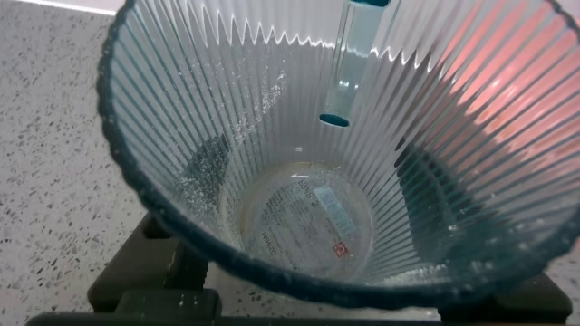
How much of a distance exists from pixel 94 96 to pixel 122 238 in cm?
12.8

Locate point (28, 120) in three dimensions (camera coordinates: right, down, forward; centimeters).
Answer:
(-19.4, -3.1, 21.9)

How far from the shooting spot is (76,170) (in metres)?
0.198

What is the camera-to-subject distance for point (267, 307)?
15.6cm

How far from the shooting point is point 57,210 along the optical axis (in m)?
0.183

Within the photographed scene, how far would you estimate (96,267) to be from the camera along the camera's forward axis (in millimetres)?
166

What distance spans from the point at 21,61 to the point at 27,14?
71mm

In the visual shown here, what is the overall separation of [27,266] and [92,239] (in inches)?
1.38

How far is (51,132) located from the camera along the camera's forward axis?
0.214 metres

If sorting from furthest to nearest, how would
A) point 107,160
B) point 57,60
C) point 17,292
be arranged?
point 57,60 → point 107,160 → point 17,292

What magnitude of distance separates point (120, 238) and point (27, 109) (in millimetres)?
142

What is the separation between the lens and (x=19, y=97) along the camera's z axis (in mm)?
231

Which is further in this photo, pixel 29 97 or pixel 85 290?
pixel 29 97

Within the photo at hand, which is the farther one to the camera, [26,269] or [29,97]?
[29,97]

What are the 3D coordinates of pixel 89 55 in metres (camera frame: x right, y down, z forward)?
(-0.174, -0.095, 0.258)

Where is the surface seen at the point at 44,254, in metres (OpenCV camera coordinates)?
(-0.139, 0.054, 0.169)

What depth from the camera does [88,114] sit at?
224mm

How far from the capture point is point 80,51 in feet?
0.857

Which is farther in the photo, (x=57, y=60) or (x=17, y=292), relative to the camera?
(x=57, y=60)

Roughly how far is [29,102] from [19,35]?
0.092m

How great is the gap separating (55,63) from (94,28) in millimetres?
52

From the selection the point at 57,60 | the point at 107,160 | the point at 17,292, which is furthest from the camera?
the point at 57,60

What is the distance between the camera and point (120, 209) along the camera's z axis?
0.184m
